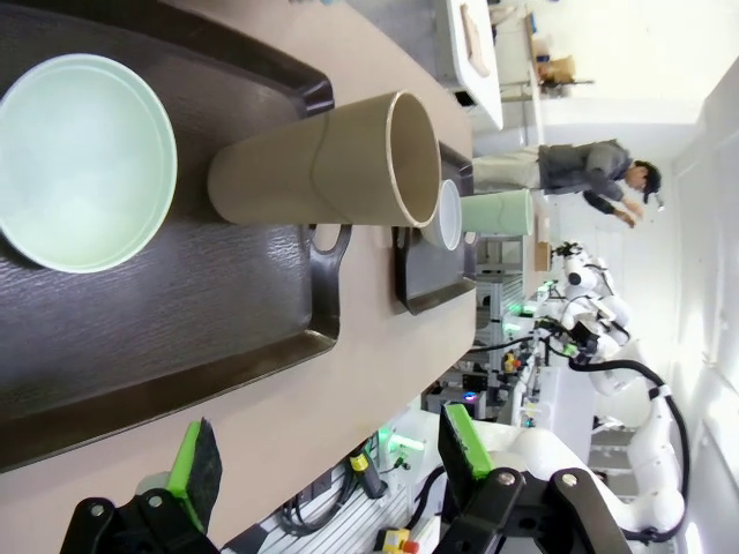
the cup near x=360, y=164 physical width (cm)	7
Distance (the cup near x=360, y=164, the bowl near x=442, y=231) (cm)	42
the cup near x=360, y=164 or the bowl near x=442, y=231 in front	cup
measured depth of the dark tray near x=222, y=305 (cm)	33
